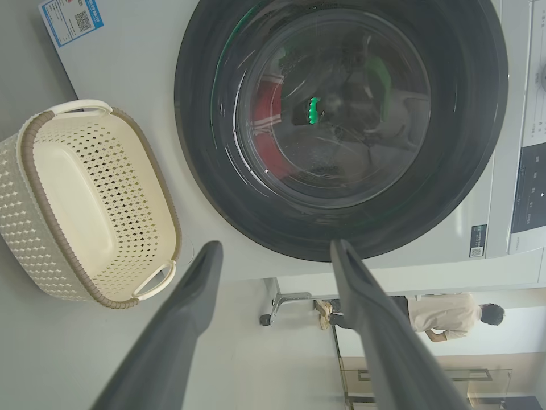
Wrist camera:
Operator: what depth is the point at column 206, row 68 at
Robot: 0.410m.
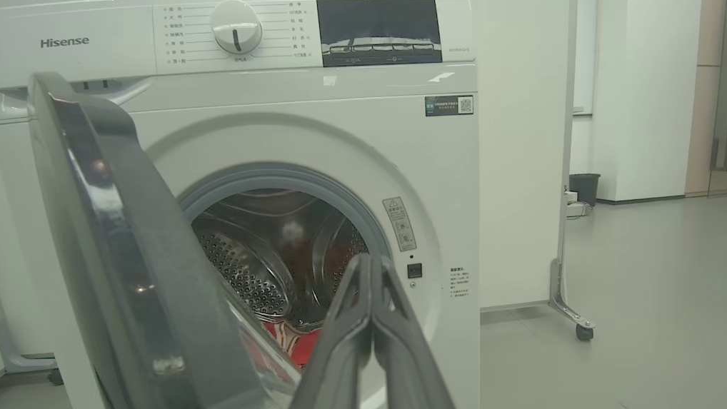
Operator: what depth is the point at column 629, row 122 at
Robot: 2.933m.
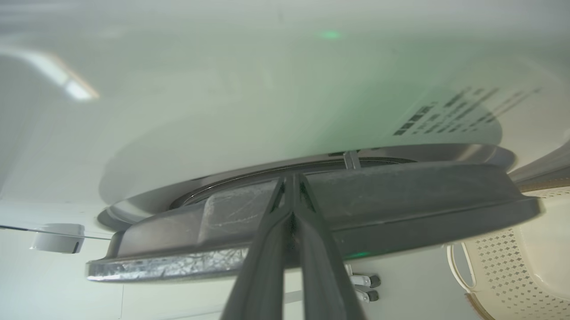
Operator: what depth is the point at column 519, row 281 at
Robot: 0.381m.
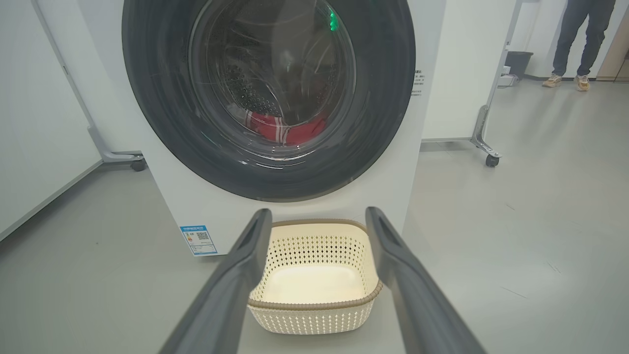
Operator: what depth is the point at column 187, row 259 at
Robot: 0.673m.
